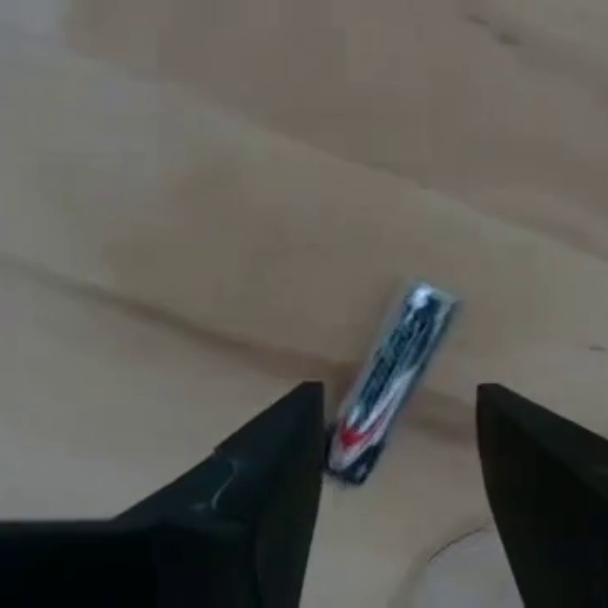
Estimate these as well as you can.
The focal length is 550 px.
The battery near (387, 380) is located 26 millimetres from the end effector's fingertips.
